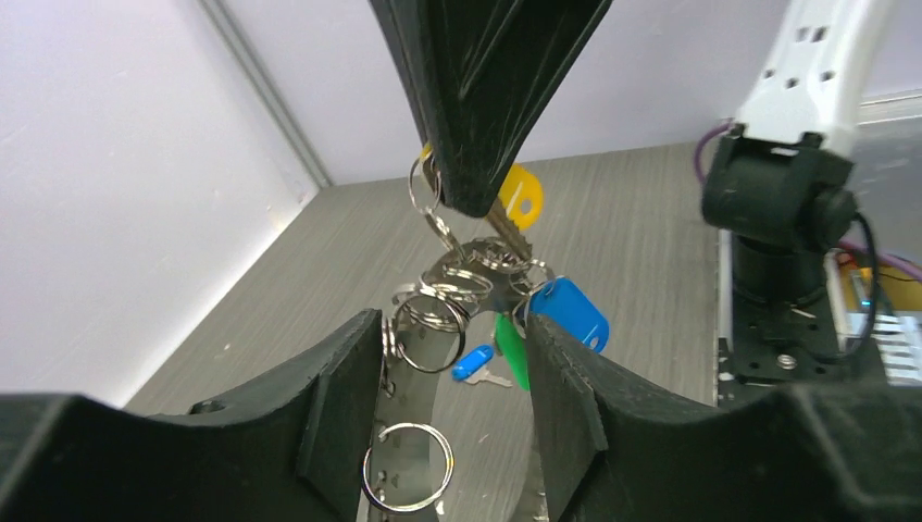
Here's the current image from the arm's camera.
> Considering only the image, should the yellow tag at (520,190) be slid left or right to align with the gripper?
left
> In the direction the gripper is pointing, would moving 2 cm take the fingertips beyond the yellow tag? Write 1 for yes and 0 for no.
0
